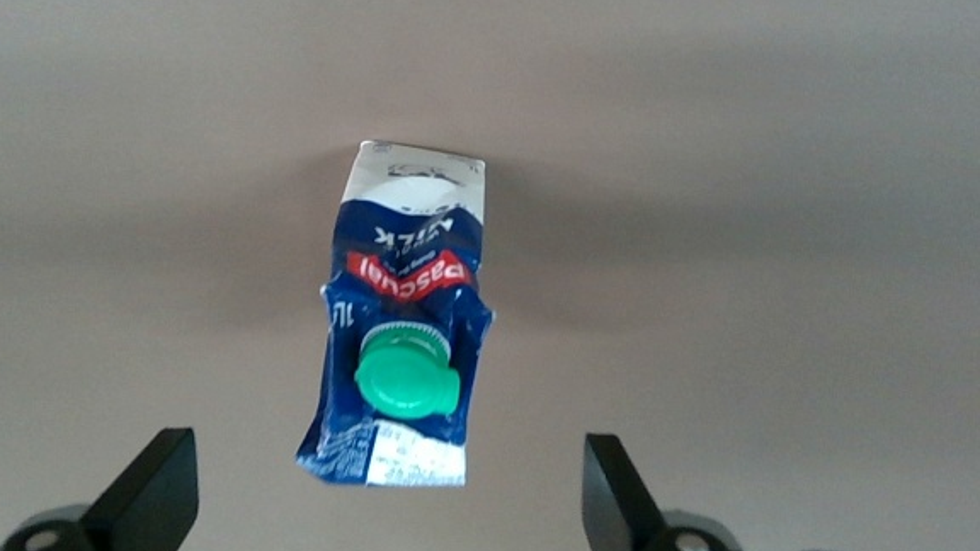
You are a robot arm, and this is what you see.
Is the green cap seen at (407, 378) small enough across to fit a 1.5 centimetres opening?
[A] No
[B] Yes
A
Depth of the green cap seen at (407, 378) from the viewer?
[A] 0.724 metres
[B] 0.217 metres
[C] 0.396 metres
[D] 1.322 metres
B
